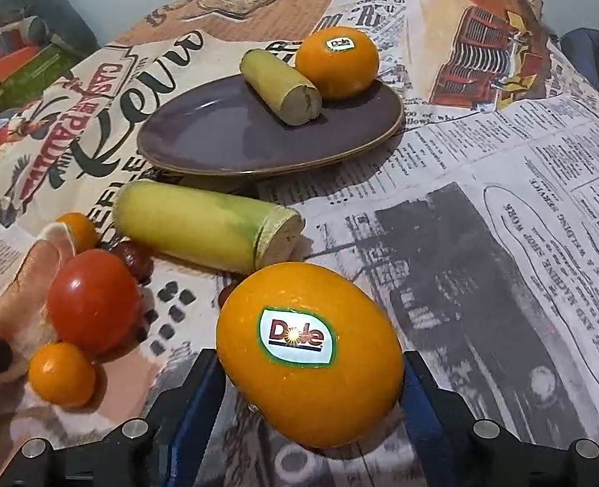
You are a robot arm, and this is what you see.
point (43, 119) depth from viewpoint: 34.2 centimetres
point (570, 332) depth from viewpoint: 12.3 centimetres
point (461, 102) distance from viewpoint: 24.2 centimetres
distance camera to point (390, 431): 11.8 centimetres
